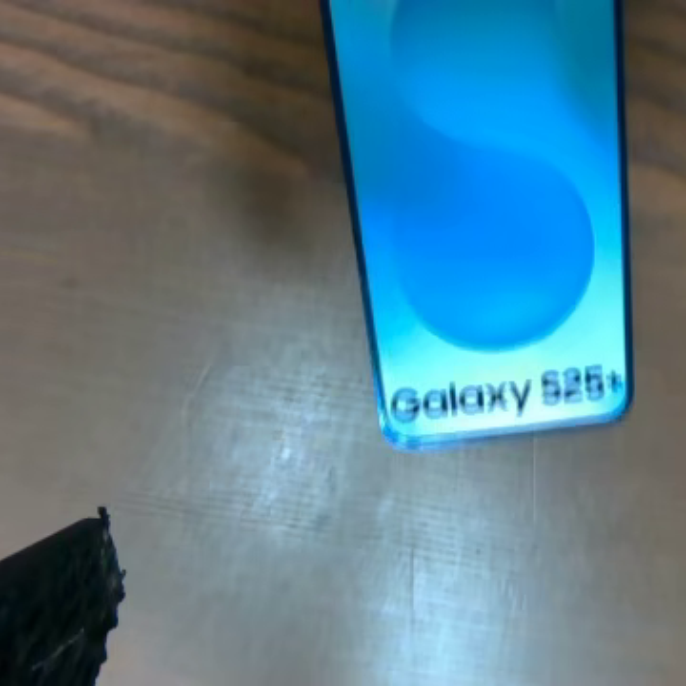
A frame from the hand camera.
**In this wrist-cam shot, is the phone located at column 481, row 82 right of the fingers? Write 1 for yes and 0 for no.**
1

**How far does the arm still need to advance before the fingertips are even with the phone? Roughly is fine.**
10 centimetres.

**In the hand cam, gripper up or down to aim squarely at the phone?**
Up.

